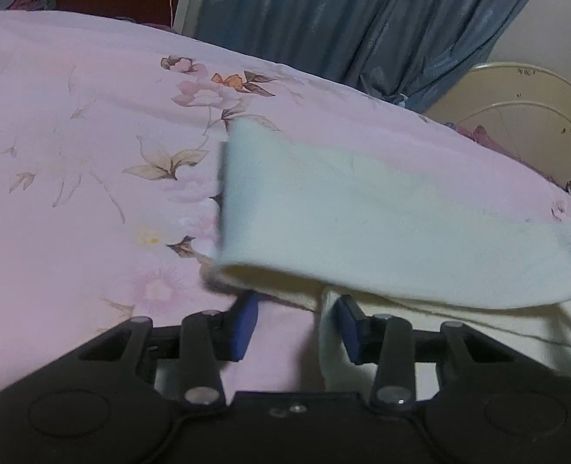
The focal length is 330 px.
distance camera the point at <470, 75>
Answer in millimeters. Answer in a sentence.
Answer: From where the picture was taken, the point at <470, 75> is about 1276 millimeters away.
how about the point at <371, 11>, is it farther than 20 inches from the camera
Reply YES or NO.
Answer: YES
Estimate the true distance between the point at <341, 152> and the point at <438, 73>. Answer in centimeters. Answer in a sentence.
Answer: As the crow flies, the point at <341, 152> to the point at <438, 73> is 137 centimeters.
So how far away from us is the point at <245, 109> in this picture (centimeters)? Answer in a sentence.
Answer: Relative to the camera, the point at <245, 109> sits at a depth of 27 centimeters.
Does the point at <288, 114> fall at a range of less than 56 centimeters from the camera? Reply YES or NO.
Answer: YES
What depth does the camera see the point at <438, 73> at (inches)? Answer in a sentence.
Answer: The point at <438, 73> appears at a camera distance of 50 inches.
